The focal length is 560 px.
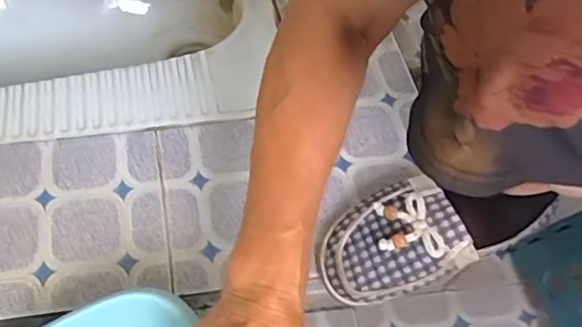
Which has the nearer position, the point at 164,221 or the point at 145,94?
the point at 164,221

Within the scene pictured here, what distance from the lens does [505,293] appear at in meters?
0.684

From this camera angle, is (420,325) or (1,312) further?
(420,325)

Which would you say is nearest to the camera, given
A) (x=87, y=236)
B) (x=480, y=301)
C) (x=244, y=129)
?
(x=87, y=236)

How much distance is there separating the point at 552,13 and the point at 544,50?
0.51 inches

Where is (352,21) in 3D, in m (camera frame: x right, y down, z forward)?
(0.042, -0.100, 0.397)

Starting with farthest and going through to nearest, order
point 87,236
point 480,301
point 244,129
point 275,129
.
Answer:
point 480,301
point 244,129
point 87,236
point 275,129

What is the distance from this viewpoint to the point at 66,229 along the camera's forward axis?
0.513 meters

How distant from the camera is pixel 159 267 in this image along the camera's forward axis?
19.88 inches

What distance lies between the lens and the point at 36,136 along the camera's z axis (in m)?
0.567

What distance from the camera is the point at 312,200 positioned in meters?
0.399

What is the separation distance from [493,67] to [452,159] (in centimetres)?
5.6

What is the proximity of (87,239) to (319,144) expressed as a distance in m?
0.250

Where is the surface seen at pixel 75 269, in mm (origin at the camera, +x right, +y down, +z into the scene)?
(-195, 96, 495)

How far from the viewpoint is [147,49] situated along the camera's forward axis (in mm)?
818

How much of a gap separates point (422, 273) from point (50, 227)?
0.337 m

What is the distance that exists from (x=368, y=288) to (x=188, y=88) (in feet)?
0.968

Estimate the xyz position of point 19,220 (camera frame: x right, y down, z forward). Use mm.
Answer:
(-256, 54, 507)

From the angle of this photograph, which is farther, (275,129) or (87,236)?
(87,236)

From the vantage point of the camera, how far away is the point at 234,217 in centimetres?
54.6

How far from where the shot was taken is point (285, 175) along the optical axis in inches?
15.38

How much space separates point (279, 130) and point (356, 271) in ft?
0.564

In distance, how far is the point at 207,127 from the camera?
0.595 m
